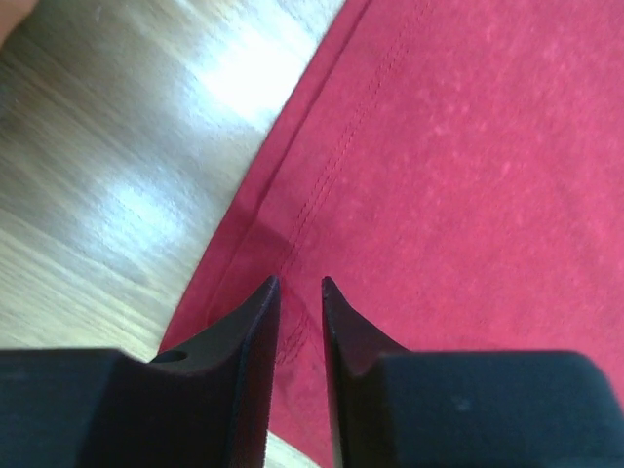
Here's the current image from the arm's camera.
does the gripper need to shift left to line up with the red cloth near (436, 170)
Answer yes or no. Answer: no
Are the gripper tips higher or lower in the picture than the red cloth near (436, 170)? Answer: lower
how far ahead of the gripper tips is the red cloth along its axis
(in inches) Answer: 2.2
